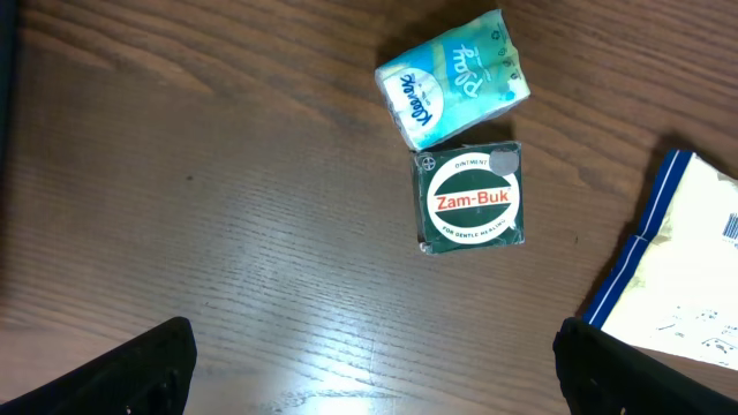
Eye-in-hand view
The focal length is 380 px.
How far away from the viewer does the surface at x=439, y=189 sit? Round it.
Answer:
About 22 cm
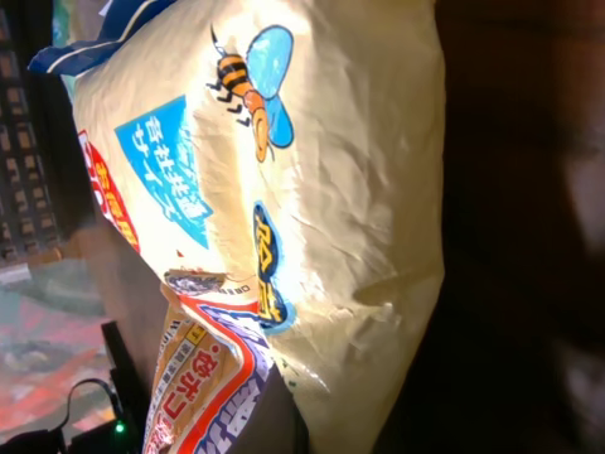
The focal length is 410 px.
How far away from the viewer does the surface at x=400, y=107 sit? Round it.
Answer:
About 6 cm
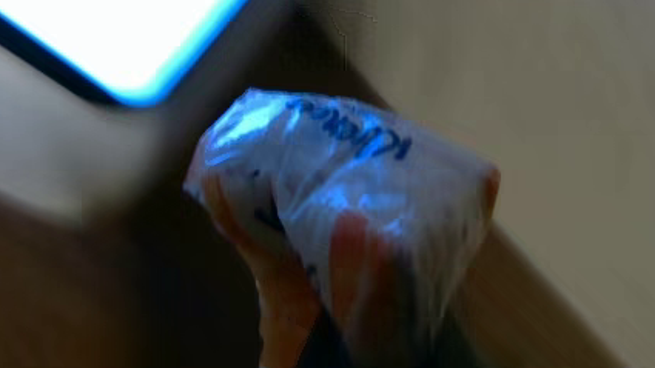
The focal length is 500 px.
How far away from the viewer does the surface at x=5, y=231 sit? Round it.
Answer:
About 17 cm
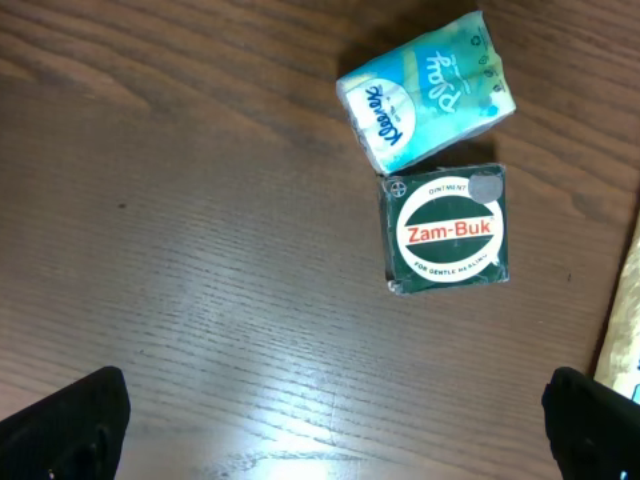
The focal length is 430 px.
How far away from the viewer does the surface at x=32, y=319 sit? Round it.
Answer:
About 25 cm
